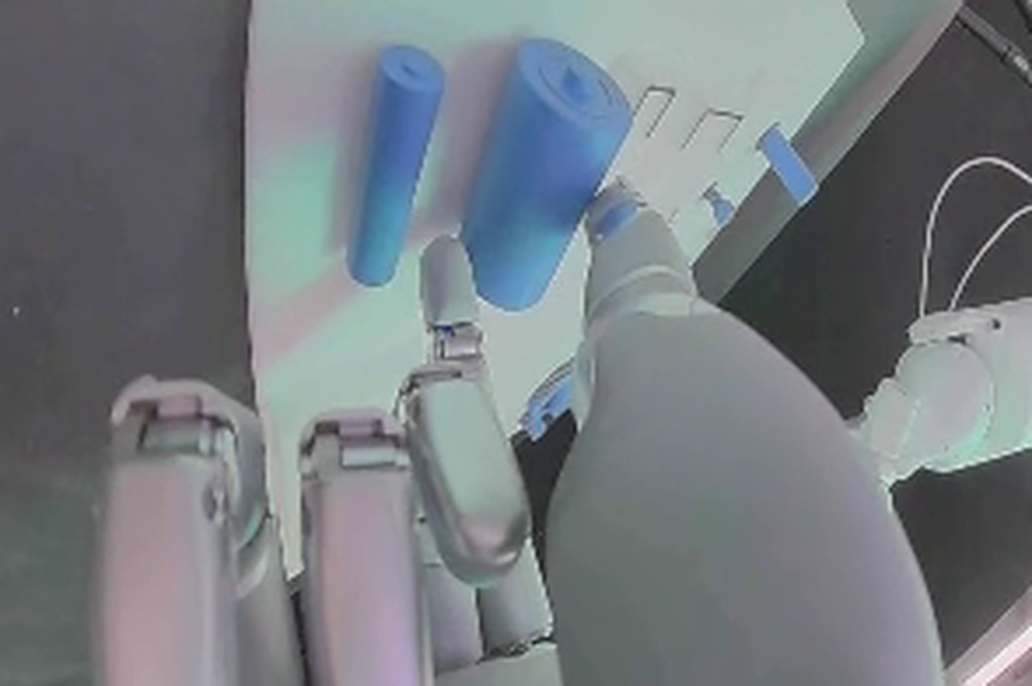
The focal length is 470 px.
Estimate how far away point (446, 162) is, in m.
0.12
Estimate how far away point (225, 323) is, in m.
0.11
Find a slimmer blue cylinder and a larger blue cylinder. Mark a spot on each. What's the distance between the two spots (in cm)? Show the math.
Slimmer blue cylinder: pixel (397, 162), depth ≈ 9.2 cm
Larger blue cylinder: pixel (547, 173), depth ≈ 10.9 cm
Difference in the image plane ≈ 3.1 cm
Depth difference = 10.9 - 9.2 = 1.7 cm
Straight-line distance = √(difference in the image plane² + depth difference²) = √(3.1² + 1.7²) = 3.5 cm
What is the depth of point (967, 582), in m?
0.75
